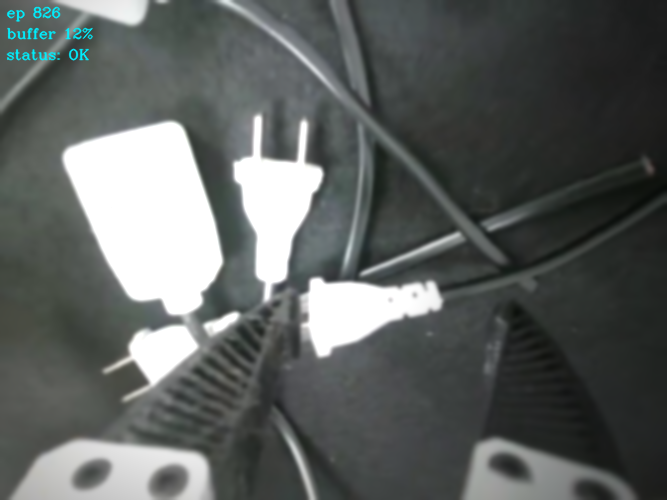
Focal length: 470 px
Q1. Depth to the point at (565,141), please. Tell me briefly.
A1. About 12.9cm.

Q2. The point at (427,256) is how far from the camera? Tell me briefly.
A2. About 14.5cm.

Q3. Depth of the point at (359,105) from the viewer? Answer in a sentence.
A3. It's 13.0cm away.

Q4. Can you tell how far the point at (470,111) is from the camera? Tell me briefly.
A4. Looks like 12.9cm.

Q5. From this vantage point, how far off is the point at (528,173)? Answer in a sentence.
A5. I'd say 13.3cm.

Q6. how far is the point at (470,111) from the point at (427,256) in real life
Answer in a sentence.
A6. They're about 4.4cm apart.

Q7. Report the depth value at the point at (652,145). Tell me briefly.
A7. Roughly 12.6cm from the viewpoint.

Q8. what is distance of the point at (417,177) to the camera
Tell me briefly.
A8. About 13.6cm from the camera.

